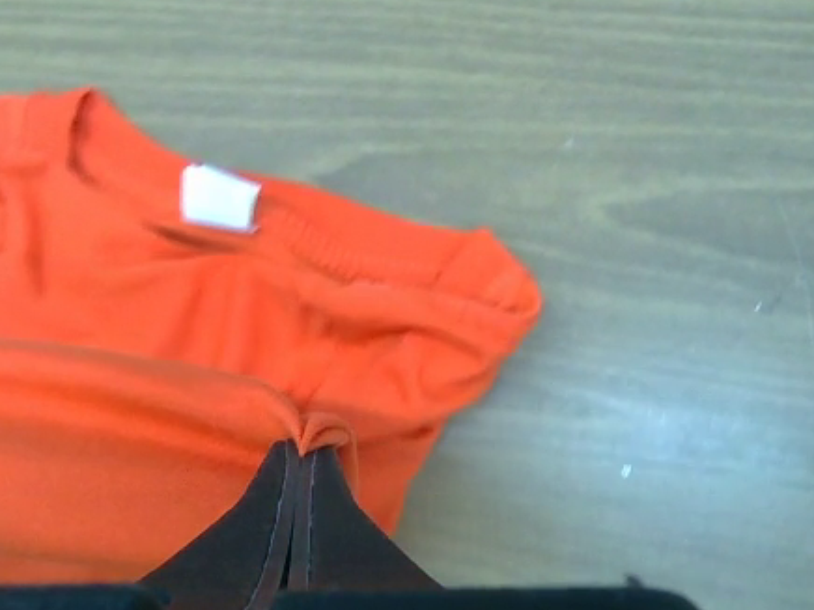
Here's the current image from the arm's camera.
[request] If the picture stays fixed, which way must the frame move to put the orange cloth at (x=107, y=364) in the centre, right or left?
[reply] left
[request] If the camera pans steadily, which direction, left or right, makes the orange cloth at (x=107, y=364) drop out of view soonest?
[reply] right
